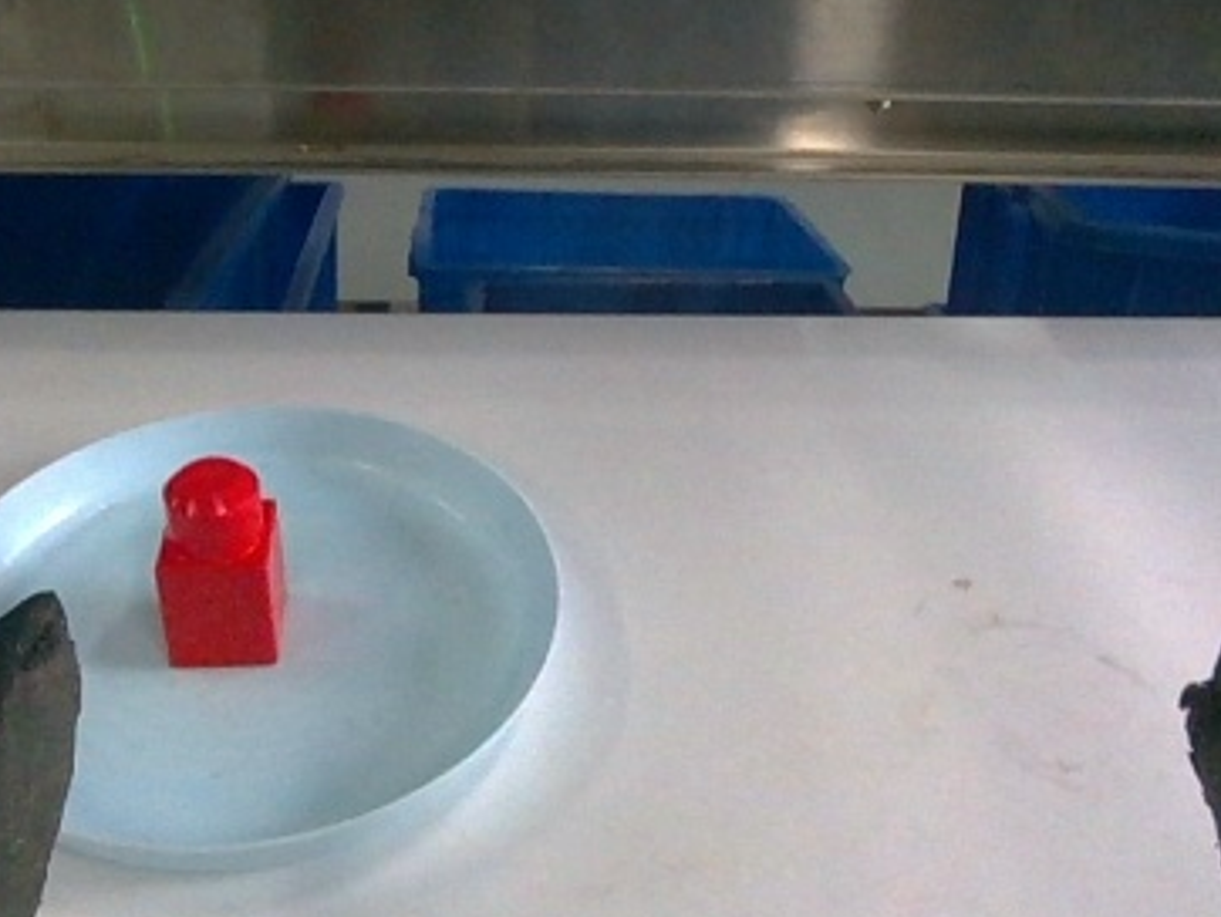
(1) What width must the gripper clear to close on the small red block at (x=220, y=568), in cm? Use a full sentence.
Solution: The width across the small red block at (x=220, y=568) works out to 3.5 cm.
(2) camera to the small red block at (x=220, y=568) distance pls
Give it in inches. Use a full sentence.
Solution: Looking through the camera, the small red block at (x=220, y=568) is about 14.3 in away.
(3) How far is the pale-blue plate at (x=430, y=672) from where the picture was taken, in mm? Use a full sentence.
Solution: The range from the camera to the pale-blue plate at (x=430, y=672) is 384 mm.
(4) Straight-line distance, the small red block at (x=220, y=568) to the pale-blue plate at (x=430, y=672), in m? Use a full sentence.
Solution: The Euclidean distance from the small red block at (x=220, y=568) to the pale-blue plate at (x=430, y=672) measures 0.068 m.
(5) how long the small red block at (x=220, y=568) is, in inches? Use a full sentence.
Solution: The maximum extent of the small red block at (x=220, y=568) is roughly 2.4 in.
